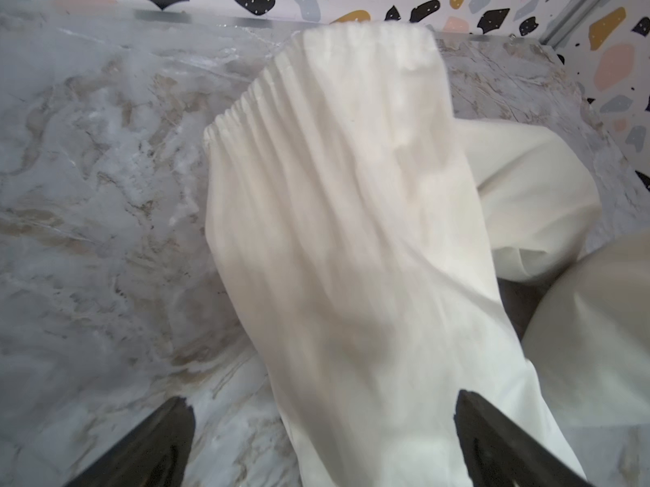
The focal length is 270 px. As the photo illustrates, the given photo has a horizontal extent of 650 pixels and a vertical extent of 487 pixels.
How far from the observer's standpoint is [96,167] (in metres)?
0.203

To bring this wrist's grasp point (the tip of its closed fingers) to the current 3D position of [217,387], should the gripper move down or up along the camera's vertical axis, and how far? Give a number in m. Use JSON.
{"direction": "down", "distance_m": 0.035}

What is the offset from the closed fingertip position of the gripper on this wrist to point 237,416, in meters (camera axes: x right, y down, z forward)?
(-0.057, 0.051, 0.080)

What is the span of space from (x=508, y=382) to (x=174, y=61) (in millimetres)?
337

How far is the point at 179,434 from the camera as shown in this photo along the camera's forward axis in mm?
85

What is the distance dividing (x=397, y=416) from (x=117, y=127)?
26.9 centimetres

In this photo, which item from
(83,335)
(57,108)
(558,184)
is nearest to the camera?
(83,335)

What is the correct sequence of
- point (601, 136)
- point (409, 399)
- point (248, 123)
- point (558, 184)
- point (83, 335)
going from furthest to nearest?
point (601, 136) → point (558, 184) → point (83, 335) → point (248, 123) → point (409, 399)

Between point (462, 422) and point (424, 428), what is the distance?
0.115ft

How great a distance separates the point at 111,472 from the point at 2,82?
286mm

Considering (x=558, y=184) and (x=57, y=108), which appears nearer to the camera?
(x=558, y=184)

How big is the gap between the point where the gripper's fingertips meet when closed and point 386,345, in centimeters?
3.9

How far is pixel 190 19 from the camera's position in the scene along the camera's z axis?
0.281m

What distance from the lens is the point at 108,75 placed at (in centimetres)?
23.1

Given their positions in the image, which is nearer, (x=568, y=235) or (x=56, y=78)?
(x=568, y=235)

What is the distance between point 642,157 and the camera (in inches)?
18.27

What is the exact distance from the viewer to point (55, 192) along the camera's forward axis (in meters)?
0.189

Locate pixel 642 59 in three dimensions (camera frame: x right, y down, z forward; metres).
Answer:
(0.501, -0.273, 0.443)

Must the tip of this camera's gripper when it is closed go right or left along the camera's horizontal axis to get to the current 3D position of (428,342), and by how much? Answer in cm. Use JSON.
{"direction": "right", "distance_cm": 4.5}

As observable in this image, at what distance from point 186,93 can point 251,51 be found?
0.086 meters

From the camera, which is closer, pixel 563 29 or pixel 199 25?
pixel 199 25

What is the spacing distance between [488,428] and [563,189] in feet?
0.601

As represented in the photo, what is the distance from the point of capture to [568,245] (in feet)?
0.635

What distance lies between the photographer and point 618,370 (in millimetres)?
169

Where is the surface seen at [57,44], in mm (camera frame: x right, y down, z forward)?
(-218, -152, 228)

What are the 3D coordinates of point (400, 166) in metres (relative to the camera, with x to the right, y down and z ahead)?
(0.035, -0.033, 0.129)

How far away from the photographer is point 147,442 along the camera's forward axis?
2.78 inches
